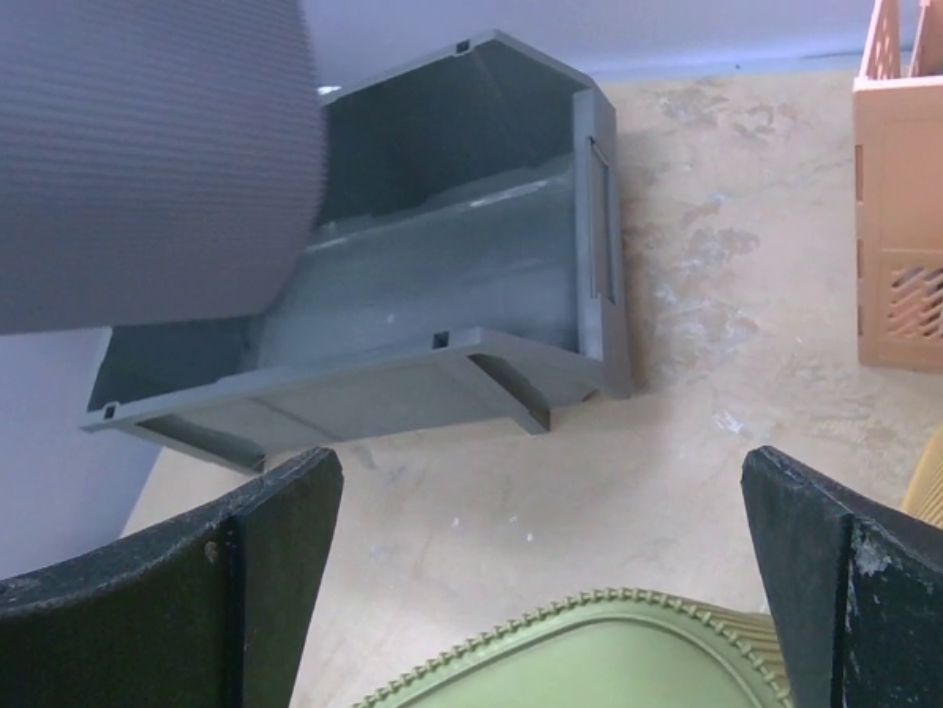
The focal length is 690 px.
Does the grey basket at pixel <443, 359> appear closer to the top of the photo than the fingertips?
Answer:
yes
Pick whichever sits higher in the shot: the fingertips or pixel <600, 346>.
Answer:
pixel <600, 346>
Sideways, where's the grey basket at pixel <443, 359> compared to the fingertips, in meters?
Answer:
left by 0.066 m
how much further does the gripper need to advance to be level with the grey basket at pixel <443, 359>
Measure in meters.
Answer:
0.216 m
